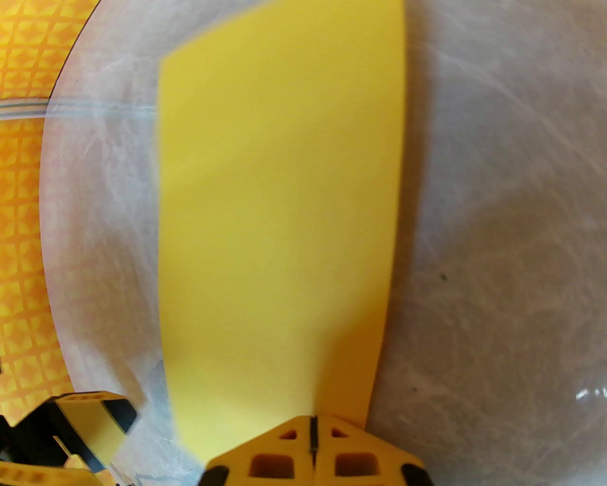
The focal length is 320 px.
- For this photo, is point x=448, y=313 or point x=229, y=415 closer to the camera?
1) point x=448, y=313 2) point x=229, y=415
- 1
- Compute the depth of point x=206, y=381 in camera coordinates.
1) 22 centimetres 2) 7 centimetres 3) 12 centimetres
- 3
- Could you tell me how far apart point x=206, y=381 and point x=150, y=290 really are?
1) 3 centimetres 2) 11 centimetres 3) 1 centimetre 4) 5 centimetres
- 4
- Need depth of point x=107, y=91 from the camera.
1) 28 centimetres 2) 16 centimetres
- 2
